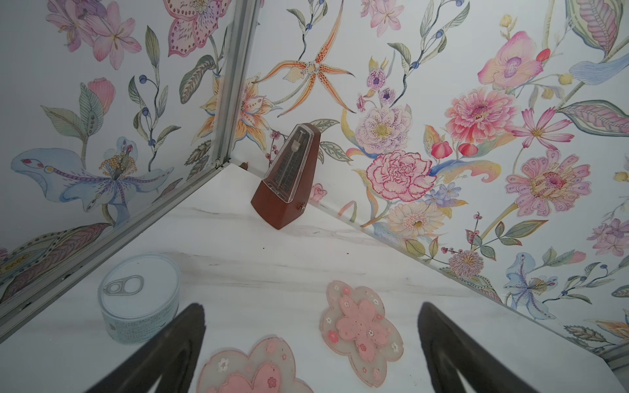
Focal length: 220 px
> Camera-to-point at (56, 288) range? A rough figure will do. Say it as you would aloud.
twenty-seven centimetres
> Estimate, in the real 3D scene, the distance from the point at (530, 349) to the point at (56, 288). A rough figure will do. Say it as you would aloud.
eighty-eight centimetres
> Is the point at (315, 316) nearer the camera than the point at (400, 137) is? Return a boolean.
true
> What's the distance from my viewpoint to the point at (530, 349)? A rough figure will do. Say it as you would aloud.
fifty-one centimetres
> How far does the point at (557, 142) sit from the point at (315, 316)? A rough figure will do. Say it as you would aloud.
fifty-seven centimetres
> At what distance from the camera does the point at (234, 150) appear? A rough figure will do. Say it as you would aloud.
sixty-two centimetres
